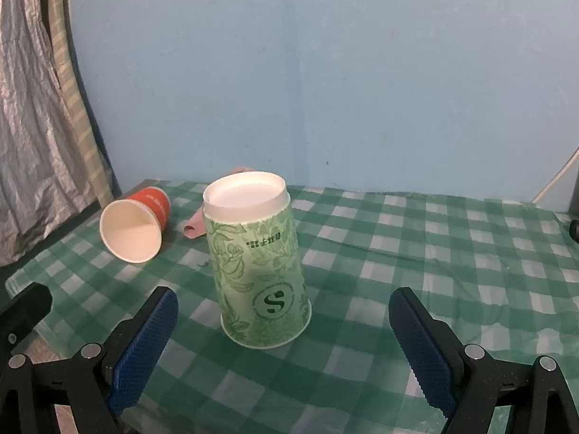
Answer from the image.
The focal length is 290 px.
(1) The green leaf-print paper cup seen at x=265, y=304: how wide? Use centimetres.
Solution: Just about 6.4 centimetres.
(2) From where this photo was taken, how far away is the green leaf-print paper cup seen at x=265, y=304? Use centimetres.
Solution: It's about 21.1 centimetres away.
